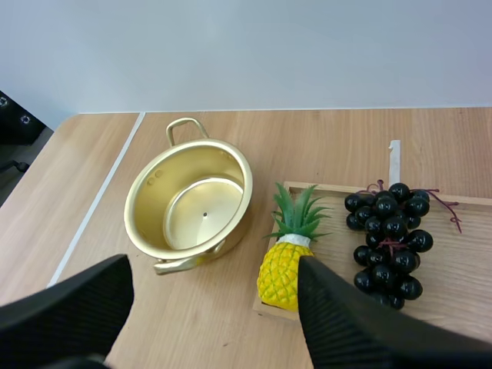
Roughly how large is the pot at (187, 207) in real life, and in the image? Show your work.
Actual size ≈ 15.9 cm
Edge pixels: (157, 258), (228, 143)
Size in the image = √((228 - 157)² + (258 - 143)²) = 135 px
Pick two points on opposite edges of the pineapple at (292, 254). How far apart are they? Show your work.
Actual size ≈ 12.4 cm
Edge pixels: (282, 307), (305, 189)
Size in the image = √((305 - 282)² + (307 - 189)²) = 120 px
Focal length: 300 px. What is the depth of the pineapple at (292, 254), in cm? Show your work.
Distance = focal length × actual size / size in the image = 300 × 12.4 / 120 = 31.0 cm
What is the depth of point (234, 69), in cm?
43.6
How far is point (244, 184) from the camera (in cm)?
34.0
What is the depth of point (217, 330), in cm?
33.3
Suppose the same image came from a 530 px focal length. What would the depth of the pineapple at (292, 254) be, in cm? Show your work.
Distance = focal length × actual size / size in the image = 530 × 12.4 / 120 = 54.8 cm
